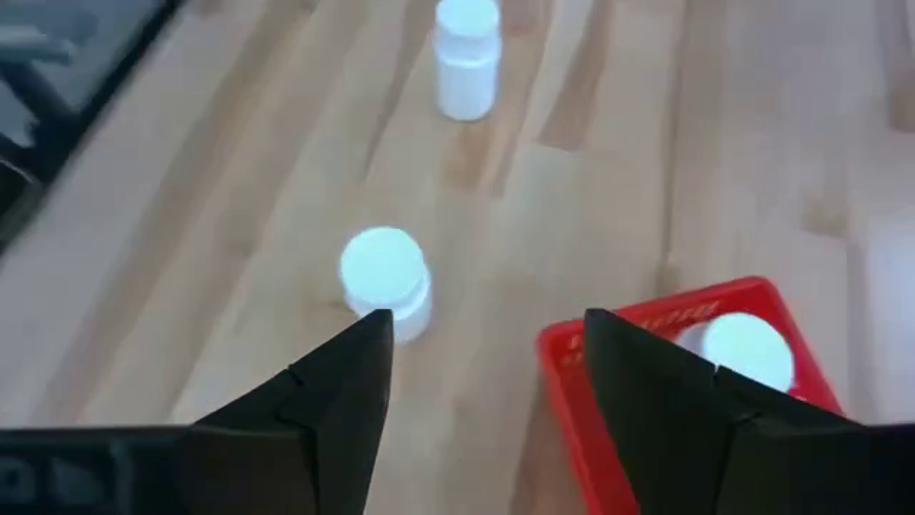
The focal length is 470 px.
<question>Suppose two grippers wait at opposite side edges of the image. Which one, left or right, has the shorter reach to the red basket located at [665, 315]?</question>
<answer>right</answer>
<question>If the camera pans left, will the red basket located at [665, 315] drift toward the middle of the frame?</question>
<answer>no</answer>
